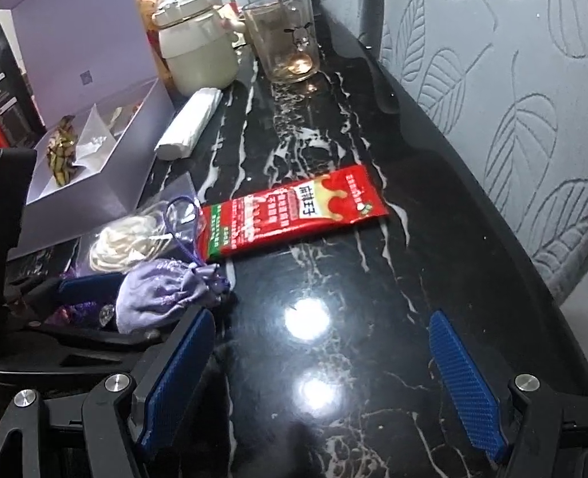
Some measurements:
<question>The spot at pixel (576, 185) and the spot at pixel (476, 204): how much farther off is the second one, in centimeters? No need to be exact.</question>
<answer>~5cm</answer>
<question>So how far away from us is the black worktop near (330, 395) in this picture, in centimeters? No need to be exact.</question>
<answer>~16cm</answer>
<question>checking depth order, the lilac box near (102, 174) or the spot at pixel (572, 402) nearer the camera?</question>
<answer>The spot at pixel (572, 402)</answer>
